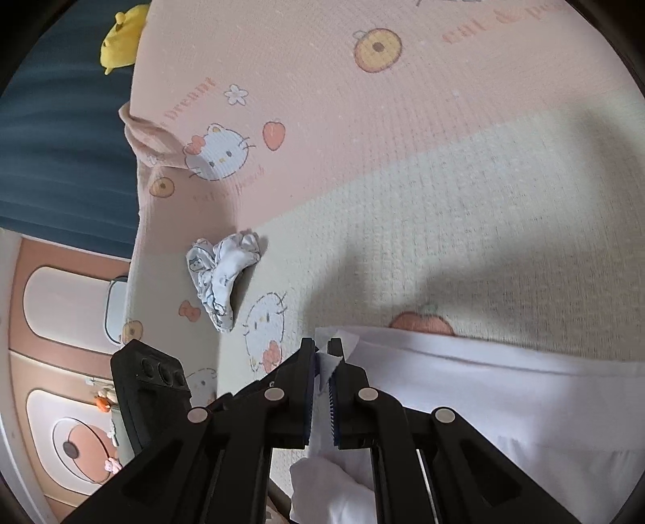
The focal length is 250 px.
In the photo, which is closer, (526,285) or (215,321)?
(526,285)

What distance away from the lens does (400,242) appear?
0.170 m

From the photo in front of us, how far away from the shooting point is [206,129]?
1.461 feet

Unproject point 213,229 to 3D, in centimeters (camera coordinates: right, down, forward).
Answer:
(-25.1, -11.3, 53.2)

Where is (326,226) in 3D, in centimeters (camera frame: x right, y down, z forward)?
(0.6, -5.2, 25.0)

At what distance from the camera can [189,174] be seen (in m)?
0.501

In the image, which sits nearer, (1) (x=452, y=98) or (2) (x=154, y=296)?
(1) (x=452, y=98)

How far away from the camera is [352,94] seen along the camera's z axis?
9.61 inches

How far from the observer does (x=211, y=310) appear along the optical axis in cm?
40.8

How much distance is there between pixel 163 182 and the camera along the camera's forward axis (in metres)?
0.464

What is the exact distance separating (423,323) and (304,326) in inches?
5.22

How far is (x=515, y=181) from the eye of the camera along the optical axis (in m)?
0.102

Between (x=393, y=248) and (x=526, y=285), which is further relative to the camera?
(x=393, y=248)

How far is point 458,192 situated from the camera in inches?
5.32

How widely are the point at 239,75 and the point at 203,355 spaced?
0.572 metres

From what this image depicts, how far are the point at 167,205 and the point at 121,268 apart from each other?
1.545 meters

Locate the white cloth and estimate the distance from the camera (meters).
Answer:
(503, 387), 0.091 meters

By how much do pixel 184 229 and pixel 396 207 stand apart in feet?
1.595
